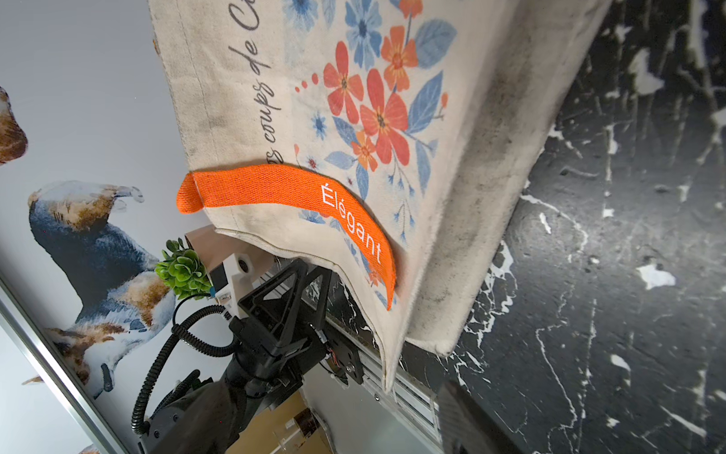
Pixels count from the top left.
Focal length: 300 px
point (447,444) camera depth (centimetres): 9.5
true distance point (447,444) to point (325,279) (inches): 11.3
